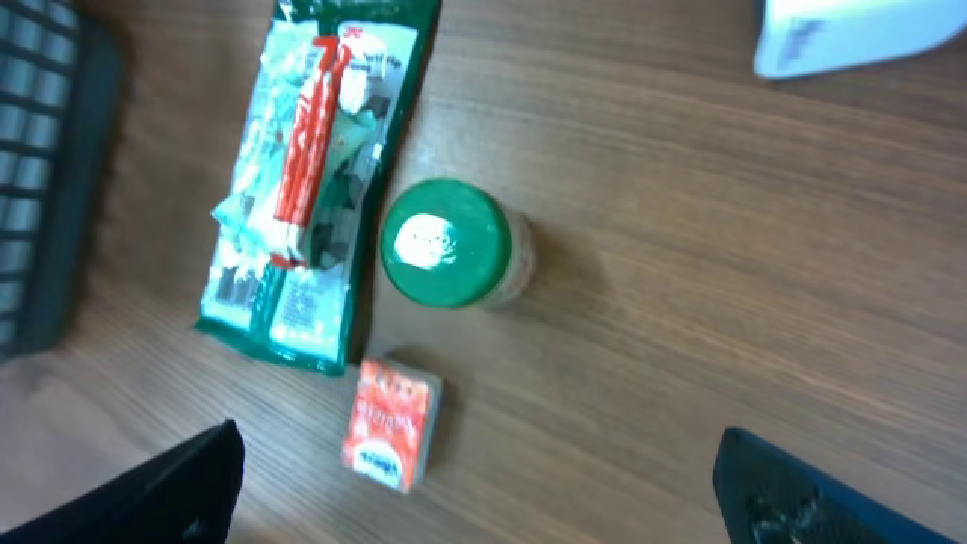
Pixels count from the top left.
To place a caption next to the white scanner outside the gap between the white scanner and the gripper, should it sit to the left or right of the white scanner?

right

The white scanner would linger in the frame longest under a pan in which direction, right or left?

right

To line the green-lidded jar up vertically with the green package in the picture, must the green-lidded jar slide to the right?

no

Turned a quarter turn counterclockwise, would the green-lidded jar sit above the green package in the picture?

yes

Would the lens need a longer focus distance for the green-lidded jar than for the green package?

no

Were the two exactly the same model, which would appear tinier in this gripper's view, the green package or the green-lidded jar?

the green package

